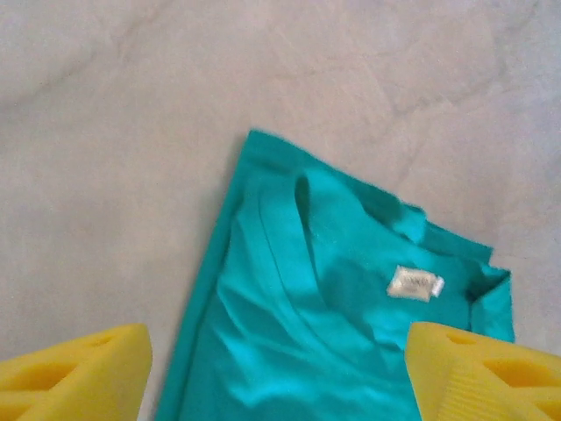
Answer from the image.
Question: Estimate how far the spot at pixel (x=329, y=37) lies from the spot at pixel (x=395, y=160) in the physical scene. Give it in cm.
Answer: Roughly 8.9 cm

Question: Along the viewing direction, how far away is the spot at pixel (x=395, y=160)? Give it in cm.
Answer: Roughly 23.0 cm

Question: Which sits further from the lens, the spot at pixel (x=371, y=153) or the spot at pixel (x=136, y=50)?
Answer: The spot at pixel (x=371, y=153)

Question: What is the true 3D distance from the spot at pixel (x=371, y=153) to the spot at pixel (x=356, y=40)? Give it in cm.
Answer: Roughly 7.2 cm

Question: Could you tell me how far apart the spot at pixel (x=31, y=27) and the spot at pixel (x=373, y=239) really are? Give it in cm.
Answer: Roughly 17.2 cm

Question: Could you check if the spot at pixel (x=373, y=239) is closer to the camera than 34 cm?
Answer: Yes

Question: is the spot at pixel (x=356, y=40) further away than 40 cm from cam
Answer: No

